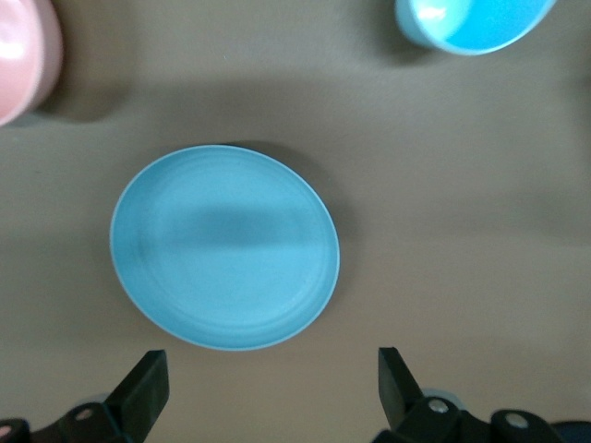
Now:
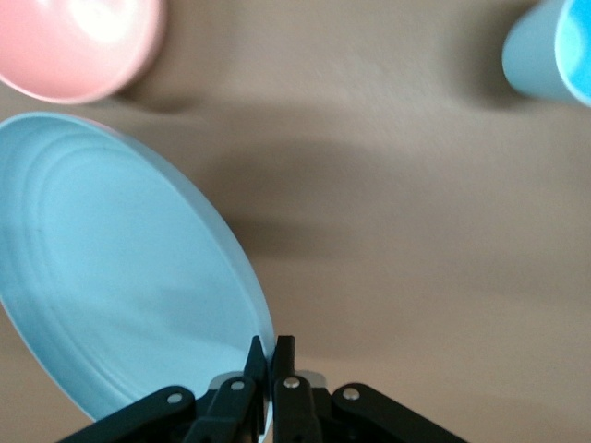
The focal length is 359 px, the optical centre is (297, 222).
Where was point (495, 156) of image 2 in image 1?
[411, 110]
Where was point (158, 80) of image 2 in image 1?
[75, 90]
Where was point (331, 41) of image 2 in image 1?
[230, 24]
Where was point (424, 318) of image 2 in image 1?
[375, 274]
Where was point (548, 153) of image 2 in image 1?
[460, 100]
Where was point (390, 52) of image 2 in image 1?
[289, 25]
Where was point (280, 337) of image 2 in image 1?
on the gripper
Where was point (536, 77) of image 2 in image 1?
[418, 31]
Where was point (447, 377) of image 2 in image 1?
[408, 325]
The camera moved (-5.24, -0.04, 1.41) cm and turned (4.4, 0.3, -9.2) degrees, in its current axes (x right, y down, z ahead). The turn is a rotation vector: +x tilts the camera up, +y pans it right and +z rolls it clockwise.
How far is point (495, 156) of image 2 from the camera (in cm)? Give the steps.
Same point in image 1: (411, 110)
Lens distortion: small
With the camera's turn undone = (411, 110) rotated by (-4.4, -0.3, 9.2) degrees = (421, 159)
Parallax in x = 421 − 495 = -74 px
Pixels from centre = 421 − 297 = 124 px
Depth = (focal length × move right − pixels from centre × move ahead) / parallax = (359 × (-5.24) − 124 × 1.41) / (-74) = (-1881.16 − 174.84) / (-74) = -2056 / (-74) = 27.8 cm
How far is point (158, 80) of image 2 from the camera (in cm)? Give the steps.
Same point in image 1: (75, 90)
Lens distortion: small
With the camera's turn undone = (75, 90) rotated by (-4.4, -0.3, 9.2) degrees = (100, 87)
Parallax in x = 100 − 158 = -58 px
Pixels from centre = 100 − 297 = -197 px
Depth = (focal length × move right − pixels from centre × move ahead) / parallax = (359 × (-5.24) − (-197) × 1.41) / (-58) = (-1881.16 − (-277.77)) / (-58) = -1603.39 / (-58) = 27.6 cm
